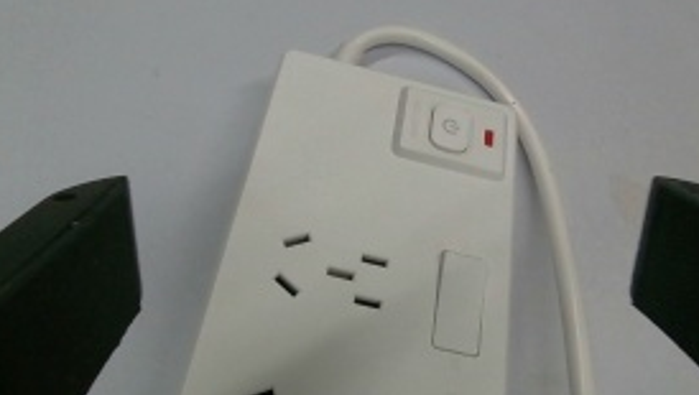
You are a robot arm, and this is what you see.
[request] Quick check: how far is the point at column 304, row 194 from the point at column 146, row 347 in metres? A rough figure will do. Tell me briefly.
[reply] roughly 0.07 m
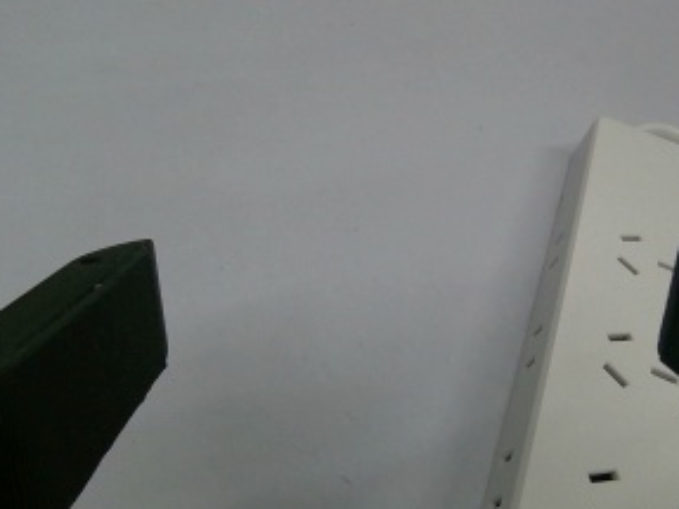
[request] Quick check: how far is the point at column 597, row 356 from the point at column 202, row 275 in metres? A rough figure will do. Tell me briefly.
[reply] roughly 0.13 m
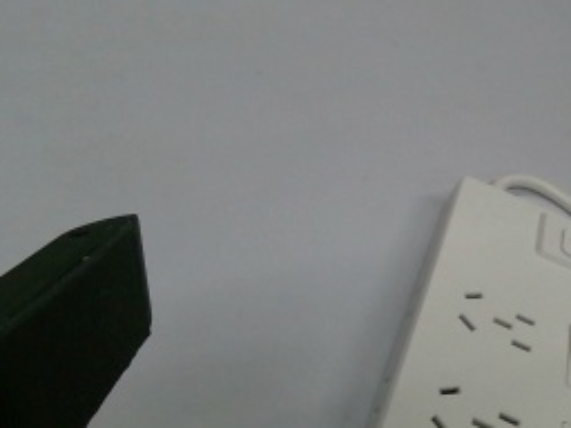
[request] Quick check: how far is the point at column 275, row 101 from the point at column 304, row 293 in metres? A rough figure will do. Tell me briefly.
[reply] roughly 0.13 m
